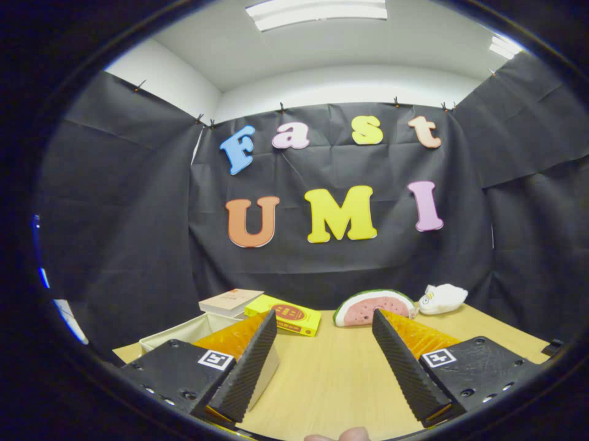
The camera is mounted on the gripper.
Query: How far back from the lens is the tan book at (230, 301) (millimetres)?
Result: 705 mm.
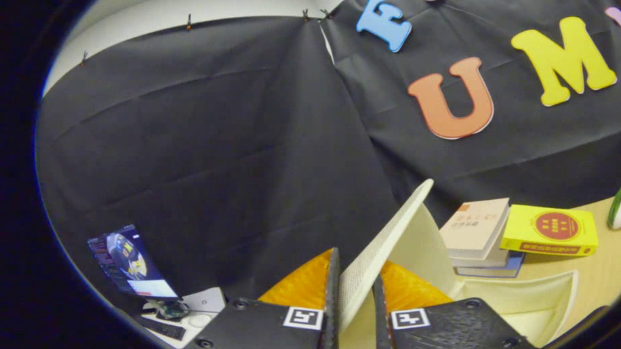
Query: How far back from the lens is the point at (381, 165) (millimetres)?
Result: 965 mm.
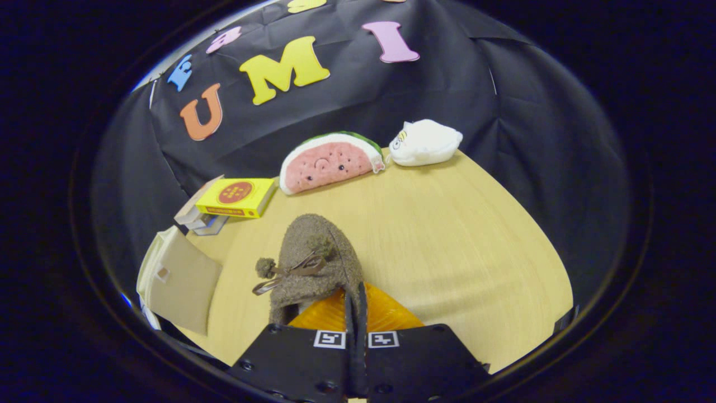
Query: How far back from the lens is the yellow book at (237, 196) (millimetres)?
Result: 478 mm.
